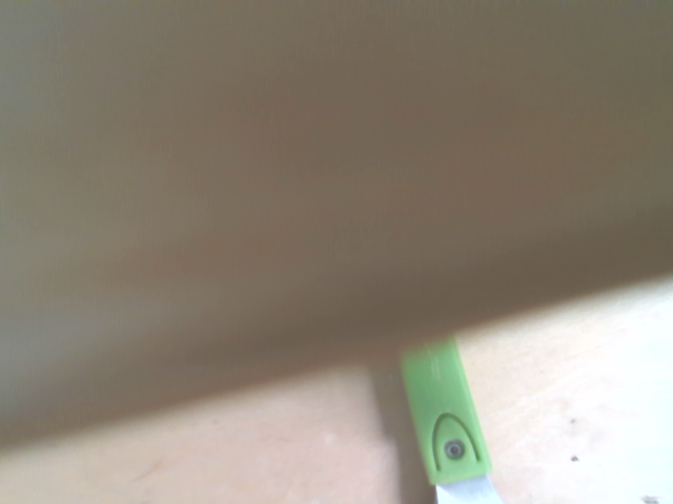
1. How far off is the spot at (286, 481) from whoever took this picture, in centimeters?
around 20.6cm
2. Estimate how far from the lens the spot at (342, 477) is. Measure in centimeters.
around 20.6cm
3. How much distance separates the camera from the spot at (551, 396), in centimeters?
around 21.2cm
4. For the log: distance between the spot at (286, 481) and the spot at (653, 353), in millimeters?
around 127mm
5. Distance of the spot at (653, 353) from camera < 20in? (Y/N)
Y
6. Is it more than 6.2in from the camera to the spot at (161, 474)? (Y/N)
Y
